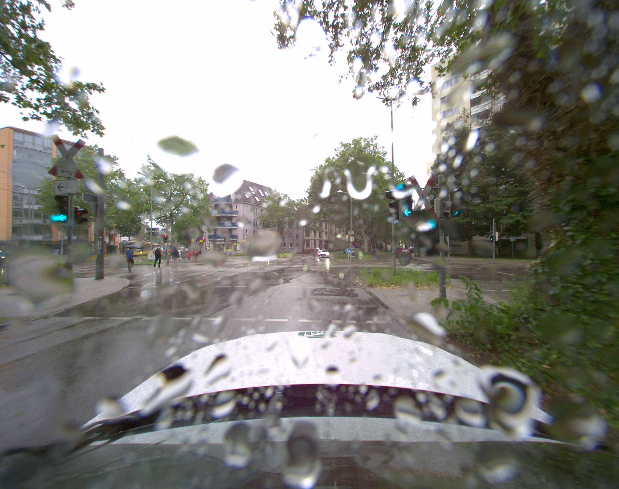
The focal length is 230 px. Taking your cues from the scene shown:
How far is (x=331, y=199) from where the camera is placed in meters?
35.3

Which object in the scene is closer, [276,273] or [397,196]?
[397,196]

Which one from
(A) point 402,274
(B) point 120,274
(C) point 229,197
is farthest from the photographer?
(C) point 229,197

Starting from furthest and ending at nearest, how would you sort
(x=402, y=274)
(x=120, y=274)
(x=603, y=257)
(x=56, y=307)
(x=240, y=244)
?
(x=240, y=244), (x=603, y=257), (x=120, y=274), (x=402, y=274), (x=56, y=307)

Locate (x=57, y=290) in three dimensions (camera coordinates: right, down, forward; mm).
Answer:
(-9878, 1789, 8915)

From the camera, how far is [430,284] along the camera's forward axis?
868 cm

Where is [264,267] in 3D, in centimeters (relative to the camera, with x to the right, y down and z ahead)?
(-626, 305, 2949)

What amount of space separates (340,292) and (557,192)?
24.0m

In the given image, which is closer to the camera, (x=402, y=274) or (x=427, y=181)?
(x=427, y=181)

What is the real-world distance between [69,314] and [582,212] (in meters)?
39.3

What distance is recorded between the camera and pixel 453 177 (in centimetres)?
617

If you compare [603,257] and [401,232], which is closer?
[401,232]

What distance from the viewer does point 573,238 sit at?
32260 mm

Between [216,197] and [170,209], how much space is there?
56.2 feet

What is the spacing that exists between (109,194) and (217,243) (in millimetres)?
47445

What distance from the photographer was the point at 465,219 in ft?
20.3

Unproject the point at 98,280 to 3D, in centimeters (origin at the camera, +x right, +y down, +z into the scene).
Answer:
(-1076, 186, 1156)

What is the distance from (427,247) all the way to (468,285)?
125 feet

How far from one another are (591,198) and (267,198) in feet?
164

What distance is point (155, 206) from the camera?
32.5m

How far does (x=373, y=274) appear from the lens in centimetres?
1040

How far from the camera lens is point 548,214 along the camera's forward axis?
2453 cm

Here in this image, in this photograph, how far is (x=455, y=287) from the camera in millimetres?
8546
